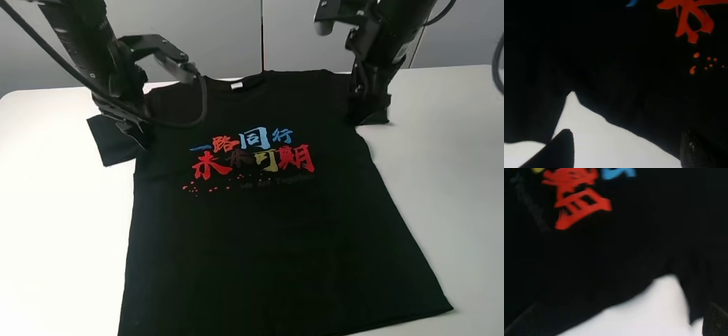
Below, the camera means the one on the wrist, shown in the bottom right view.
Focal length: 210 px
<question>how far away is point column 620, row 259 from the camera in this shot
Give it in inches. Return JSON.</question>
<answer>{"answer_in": 10.7}</answer>
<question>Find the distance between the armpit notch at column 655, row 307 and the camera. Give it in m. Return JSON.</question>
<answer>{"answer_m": 0.298}</answer>
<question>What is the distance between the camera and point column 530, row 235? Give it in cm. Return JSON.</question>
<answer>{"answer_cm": 25.3}</answer>
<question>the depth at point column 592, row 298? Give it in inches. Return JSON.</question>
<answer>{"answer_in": 11.0}</answer>
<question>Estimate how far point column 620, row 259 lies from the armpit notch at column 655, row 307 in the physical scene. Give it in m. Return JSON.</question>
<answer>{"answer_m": 0.088}</answer>
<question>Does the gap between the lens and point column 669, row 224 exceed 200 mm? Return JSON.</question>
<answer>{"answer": true}</answer>
